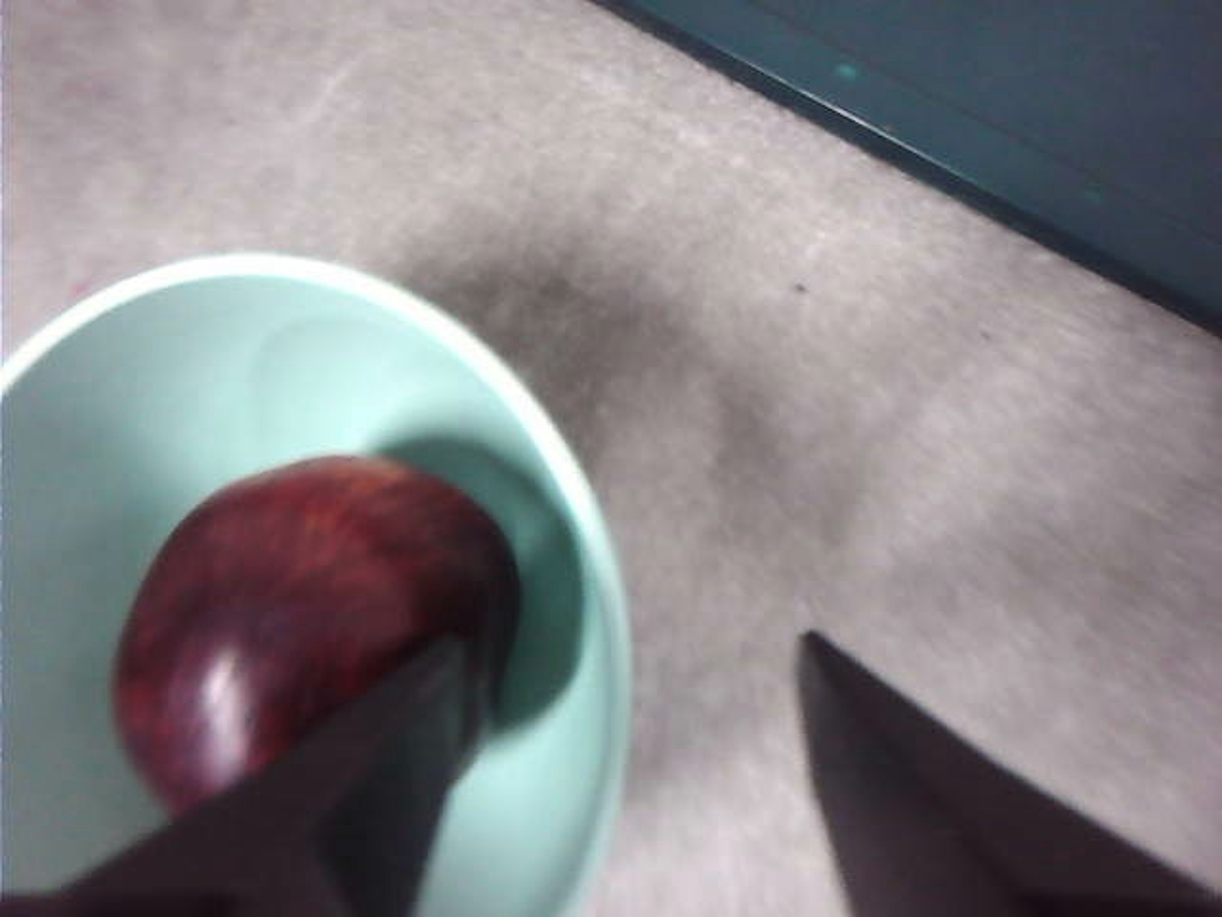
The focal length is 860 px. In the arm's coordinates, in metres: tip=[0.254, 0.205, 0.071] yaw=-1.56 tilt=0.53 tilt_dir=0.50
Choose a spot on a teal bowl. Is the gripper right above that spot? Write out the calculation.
Teal bowl: at (210, 371)
Where the gripper would land: (633, 662)
Error right in the picture ≈ -0.082 m
Error up in the picture ≈ 0.047 m
Picture right, in the arm's axes = (cos(yaw), sin(yaw)) = (cos(-1.56), sin(-1.56)) = (0.011, -1.000)
Picture up, in the arm's axes = (-sin(yaw), cos(yaw)) = (1.000, 0.011)
Move = error right · picture right + error up · picture up = -0.082 · (0.011, -1.000) + 0.047 · (1.000, 0.011) = (0.046, 0.083) m
New position = tip + move = (0.254, 0.205) + (0.046, 0.083) = (0.300, 0.288) m
Length of the move = √(0.046² + 0.083²) = 0.095 m
Lined up (within 0.02 m)? 0.095 ≥ 0.02, so no
